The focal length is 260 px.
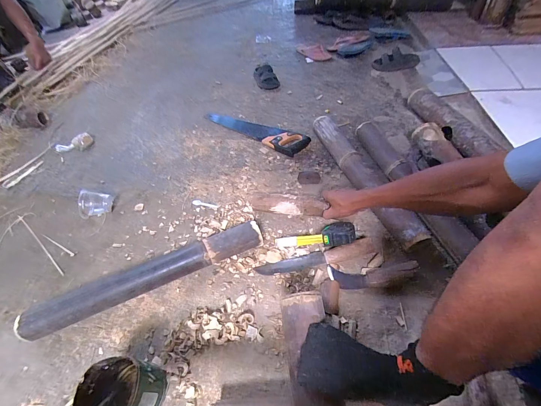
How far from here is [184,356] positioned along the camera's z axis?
0.527 metres

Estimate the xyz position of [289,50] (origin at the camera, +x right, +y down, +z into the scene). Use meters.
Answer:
(0.099, -0.793, 1.347)

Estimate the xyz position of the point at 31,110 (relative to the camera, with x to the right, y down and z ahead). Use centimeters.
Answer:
(-98.3, -38.2, 106.6)

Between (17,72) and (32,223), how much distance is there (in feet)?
2.705

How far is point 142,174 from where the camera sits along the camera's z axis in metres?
0.877

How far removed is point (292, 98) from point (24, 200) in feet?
3.337

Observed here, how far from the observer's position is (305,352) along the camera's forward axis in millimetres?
405

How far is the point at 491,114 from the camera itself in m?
0.933

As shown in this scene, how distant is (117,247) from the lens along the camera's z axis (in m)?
0.708

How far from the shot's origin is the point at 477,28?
1.229 m

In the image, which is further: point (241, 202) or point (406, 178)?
point (241, 202)

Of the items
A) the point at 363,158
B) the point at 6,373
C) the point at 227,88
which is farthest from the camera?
the point at 227,88

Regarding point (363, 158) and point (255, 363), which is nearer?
point (255, 363)

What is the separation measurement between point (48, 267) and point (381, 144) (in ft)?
3.411

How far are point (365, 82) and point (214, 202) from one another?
842 millimetres

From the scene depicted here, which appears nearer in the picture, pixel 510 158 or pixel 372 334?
pixel 510 158

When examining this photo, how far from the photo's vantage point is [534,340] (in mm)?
244

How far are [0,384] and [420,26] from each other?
1773mm

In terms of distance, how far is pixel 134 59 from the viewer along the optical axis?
1.385 metres

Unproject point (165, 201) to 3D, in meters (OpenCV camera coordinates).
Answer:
(-0.325, -0.005, 0.802)

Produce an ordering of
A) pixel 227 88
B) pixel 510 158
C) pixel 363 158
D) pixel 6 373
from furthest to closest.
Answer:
pixel 227 88
pixel 363 158
pixel 6 373
pixel 510 158

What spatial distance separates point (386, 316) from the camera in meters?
0.560

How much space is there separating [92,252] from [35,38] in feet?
3.488
